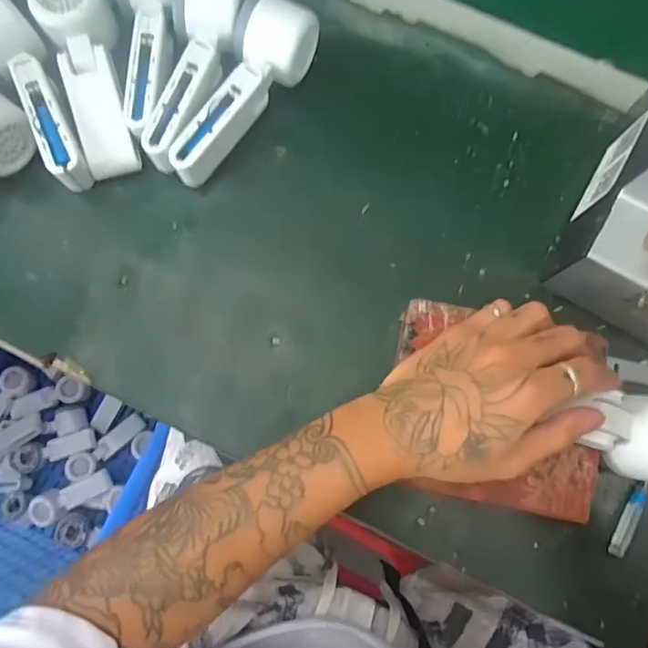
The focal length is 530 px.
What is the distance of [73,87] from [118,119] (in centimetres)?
4.1

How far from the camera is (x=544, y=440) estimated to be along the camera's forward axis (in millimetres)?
323

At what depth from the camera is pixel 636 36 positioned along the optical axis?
636 mm

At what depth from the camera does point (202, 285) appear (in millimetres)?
428

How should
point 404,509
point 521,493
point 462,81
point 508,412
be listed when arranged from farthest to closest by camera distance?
point 462,81, point 404,509, point 521,493, point 508,412

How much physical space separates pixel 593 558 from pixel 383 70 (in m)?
0.426

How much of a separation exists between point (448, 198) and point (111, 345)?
11.82 inches

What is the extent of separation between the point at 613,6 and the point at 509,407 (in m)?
0.596

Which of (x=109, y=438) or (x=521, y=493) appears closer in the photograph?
(x=521, y=493)

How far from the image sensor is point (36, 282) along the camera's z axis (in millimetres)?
420

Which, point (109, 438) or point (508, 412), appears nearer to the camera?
point (508, 412)

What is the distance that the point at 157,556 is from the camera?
309mm

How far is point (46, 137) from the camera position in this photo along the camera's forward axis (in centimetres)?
40.3

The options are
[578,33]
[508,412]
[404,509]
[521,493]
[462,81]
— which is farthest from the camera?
[578,33]

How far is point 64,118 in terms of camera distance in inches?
16.17

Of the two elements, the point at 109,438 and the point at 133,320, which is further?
the point at 109,438

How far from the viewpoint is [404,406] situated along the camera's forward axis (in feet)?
1.068

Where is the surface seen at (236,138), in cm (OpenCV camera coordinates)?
(-7.3, -15.5, 44.1)

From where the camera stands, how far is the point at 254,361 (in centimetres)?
41.6

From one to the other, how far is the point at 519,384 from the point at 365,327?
0.150 meters

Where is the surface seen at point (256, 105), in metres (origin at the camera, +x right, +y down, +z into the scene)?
(-0.056, -0.182, 0.436)

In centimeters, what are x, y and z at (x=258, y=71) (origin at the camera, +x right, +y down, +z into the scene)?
(-5.2, -19.9, 41.4)

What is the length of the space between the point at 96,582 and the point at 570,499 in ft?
0.996
